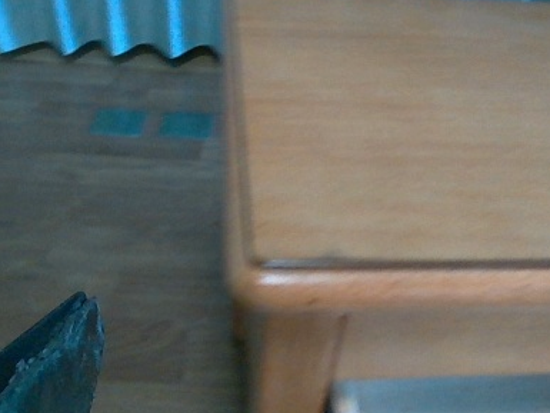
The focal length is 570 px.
<question>I want to know how far point column 239, row 112 is from the camera. Report lengths in cm. Round it.</question>
<answer>37 centimeters</answer>
<question>Report the depth value at point column 170, row 373. Report lengths in cm. Round it.</question>
<answer>83 centimeters</answer>
<question>what depth is point column 312, row 359 at
Report lengths in cm. Round it.</question>
<answer>30 centimeters</answer>
<question>Of point column 39, row 345 and point column 363, row 326, which one is farther from the camera?</question>
<answer>point column 363, row 326</answer>
<question>Determine whether point column 489, row 247 is positioned at a distance of less than 50 centimeters from the camera. Return a boolean.</question>
<answer>true</answer>
<question>For this image, determine the depth of point column 525, row 206. Report lengths in cm. Round it.</question>
<answer>31 centimeters</answer>
